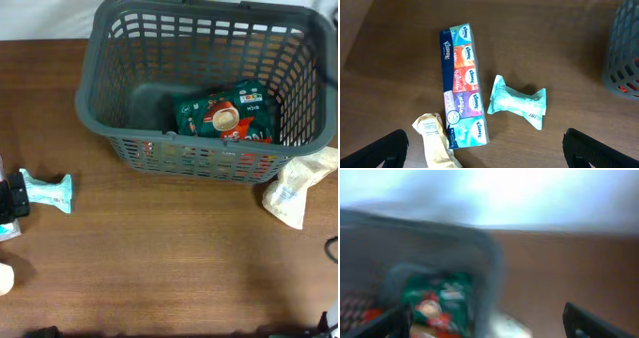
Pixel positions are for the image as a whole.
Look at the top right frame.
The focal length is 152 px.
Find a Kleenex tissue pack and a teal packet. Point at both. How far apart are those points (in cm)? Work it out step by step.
Kleenex tissue pack: pixel (462, 84), depth ≈ 31.2 cm
Teal packet: pixel (520, 101), depth ≈ 29.3 cm
Gap across the image ≈ 11.9 cm
Depth gap = 31.2 - 29.3 = 1.9 cm
Straight-line distance = √(gap across the image² + depth gap²) = √(11.9² + 1.9²) = 12.1 cm
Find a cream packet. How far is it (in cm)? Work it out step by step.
Location: (433, 139)
Edges: (424, 149), (447, 139)
Size in pixels = √((447 - 424)² + (149 - 139)²) = 25 px
Physical size ≈ 4.5 cm
Depth = focal length · physical size / size in pixels = 152 · 4.5 / 25 = 27.4 cm
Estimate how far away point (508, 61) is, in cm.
37.4
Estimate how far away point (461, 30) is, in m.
0.35
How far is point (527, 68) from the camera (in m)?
0.36
